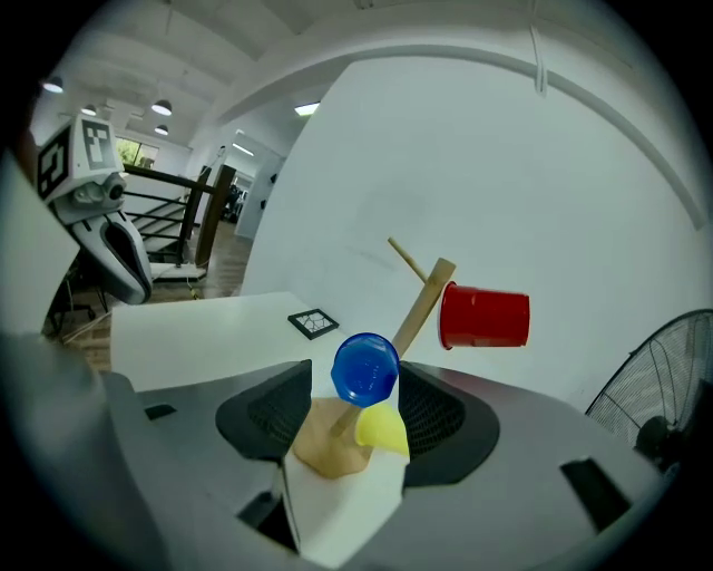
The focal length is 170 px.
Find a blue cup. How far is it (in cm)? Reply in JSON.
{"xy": [367, 367], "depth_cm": 9.0}
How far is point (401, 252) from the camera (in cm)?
19.9
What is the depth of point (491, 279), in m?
0.390
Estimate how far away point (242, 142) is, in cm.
279.2
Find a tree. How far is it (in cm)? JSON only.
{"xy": [429, 293], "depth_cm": 17.2}
